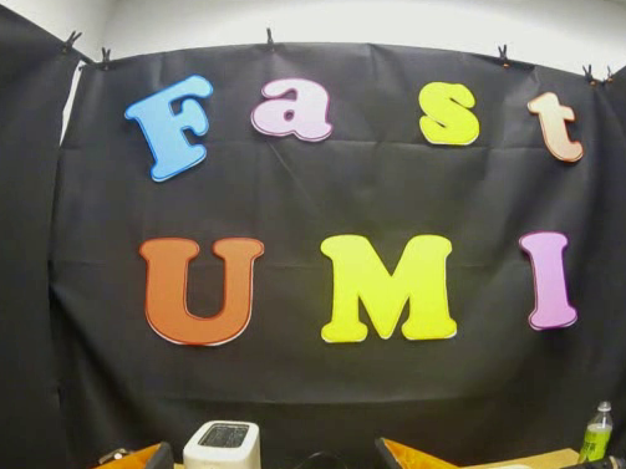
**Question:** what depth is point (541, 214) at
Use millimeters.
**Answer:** Depth: 1037 millimeters.

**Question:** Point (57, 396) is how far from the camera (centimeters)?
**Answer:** Looks like 80.6 centimeters.

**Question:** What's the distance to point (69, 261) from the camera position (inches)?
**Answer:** It's about 37.6 inches away.

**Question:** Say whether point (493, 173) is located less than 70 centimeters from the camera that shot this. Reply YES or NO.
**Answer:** NO

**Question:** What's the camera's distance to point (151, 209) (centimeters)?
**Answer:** Close to 102.4 centimeters.

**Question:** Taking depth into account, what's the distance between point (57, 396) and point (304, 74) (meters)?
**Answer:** roughly 1.286 meters

